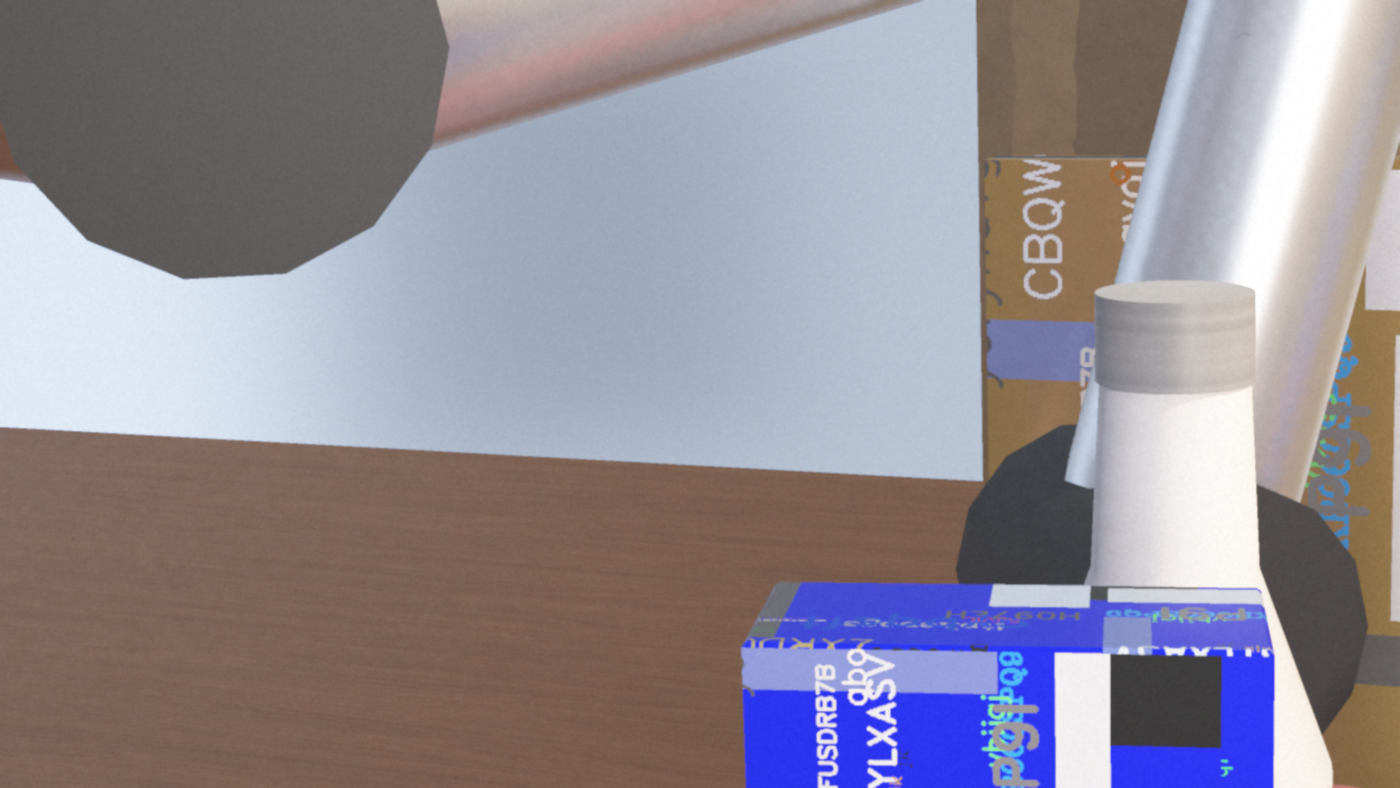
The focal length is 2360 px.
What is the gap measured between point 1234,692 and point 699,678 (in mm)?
3588

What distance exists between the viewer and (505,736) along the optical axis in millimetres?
3682

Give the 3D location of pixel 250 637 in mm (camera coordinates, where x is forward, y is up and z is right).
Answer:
(4280, -442, -817)

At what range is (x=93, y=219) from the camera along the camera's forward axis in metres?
0.43

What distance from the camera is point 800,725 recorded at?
0.39 meters

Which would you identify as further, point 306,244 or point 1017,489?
point 1017,489

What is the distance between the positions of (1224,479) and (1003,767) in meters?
0.08

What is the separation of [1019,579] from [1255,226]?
0.372 ft

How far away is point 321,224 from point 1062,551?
0.26m

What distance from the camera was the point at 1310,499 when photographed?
102.2 cm

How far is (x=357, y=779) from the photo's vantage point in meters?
3.51

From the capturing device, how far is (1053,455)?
665 mm

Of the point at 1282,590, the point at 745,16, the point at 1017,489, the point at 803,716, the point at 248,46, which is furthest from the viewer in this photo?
the point at 1017,489

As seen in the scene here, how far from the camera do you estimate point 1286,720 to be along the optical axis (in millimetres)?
442

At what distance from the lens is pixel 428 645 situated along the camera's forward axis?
4.19 meters

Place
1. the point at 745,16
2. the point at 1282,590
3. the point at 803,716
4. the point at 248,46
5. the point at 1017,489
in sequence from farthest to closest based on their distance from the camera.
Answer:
the point at 1017,489 > the point at 1282,590 > the point at 745,16 > the point at 248,46 > the point at 803,716

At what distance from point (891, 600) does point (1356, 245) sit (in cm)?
25.7

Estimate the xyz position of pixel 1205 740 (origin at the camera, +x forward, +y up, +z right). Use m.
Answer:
(0.382, -0.056, 0.082)

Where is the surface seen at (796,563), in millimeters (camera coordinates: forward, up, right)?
(4658, -335, 191)

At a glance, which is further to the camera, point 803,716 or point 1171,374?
point 1171,374

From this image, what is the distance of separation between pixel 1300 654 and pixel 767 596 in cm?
382.7

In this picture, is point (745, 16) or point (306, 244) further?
point (745, 16)

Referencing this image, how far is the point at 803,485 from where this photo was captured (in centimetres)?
533.5
